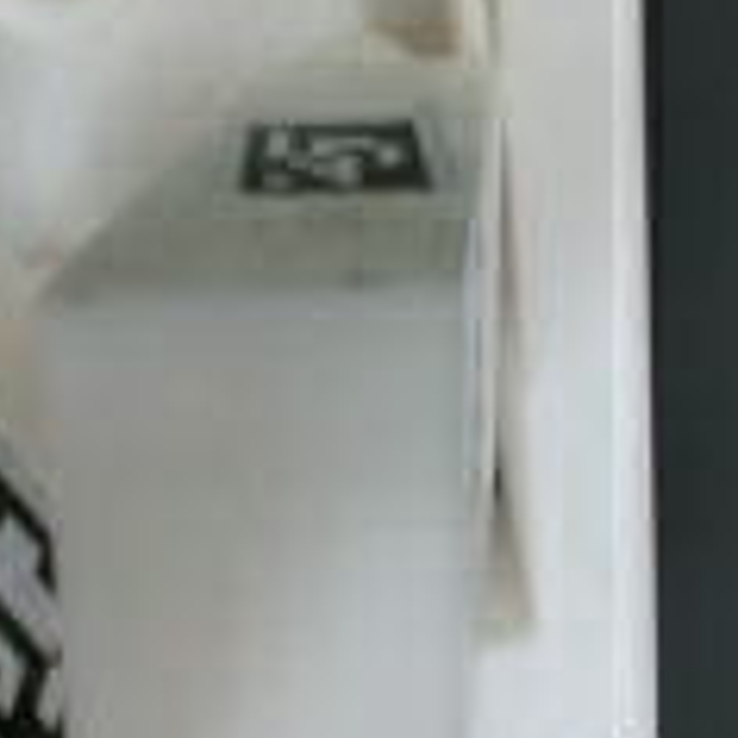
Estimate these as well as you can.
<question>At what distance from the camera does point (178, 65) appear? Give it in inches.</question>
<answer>6.4 in</answer>
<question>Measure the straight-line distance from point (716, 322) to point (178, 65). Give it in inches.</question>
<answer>4.1 in</answer>
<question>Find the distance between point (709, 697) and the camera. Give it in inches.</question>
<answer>8.1 in</answer>
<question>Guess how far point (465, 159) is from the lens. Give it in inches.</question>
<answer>4.2 in</answer>
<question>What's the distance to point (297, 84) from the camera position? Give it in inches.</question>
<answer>5.5 in</answer>
